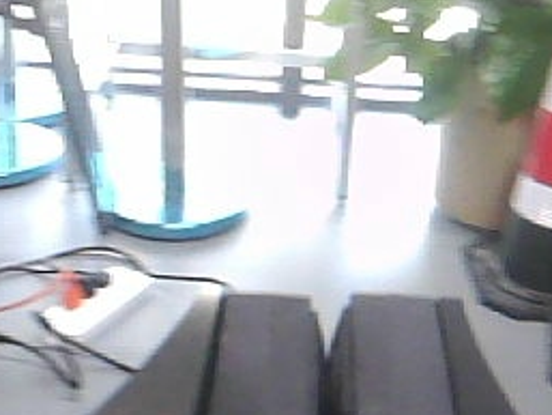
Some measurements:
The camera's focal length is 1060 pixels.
In this image, the depth of the point at (243, 362) is roughly 0.3 feet.
Looking at the point at (374, 50) and the point at (364, 173), what sits nearer the lens is the point at (374, 50).
Ranking the point at (321, 375) and the point at (550, 373) by depth, the farther comes out as the point at (550, 373).
From where the picture was taken, the point at (323, 164) is about 7.7 feet away.
